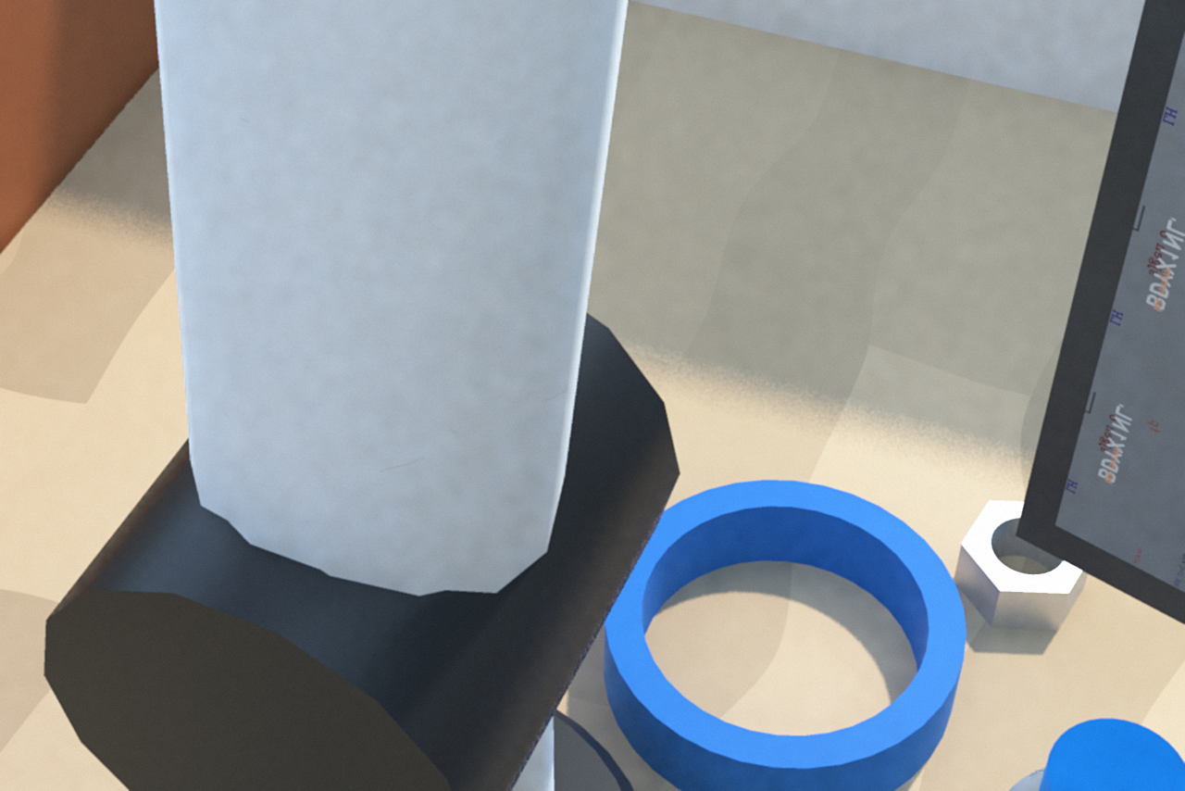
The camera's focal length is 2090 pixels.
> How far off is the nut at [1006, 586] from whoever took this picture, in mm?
The nut at [1006, 586] appears at a camera distance of 570 mm.
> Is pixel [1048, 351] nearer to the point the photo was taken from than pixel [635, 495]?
No
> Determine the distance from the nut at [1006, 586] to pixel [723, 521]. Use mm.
Measured point to point, the nut at [1006, 586] and pixel [723, 521] are 79 mm apart.
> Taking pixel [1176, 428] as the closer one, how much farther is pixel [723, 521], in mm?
In this image, pixel [723, 521] is behind pixel [1176, 428] by roughly 130 mm.
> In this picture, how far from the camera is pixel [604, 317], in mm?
The distance from the camera to pixel [604, 317] comes out to 665 mm.
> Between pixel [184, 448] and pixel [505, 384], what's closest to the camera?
Out of pixel [184, 448] and pixel [505, 384], closest to the camera is pixel [505, 384].
